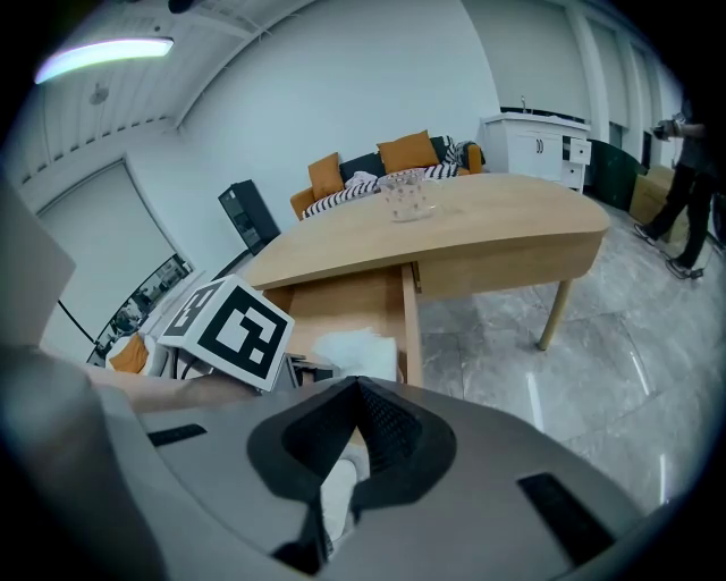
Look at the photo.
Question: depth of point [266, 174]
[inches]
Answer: ~74.3in

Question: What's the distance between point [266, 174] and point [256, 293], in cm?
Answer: ~267.4cm

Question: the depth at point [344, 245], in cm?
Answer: ~32.3cm

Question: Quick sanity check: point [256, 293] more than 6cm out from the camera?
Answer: yes

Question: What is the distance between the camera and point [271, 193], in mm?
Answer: ~2084mm

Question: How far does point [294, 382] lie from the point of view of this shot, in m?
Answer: ~0.128m

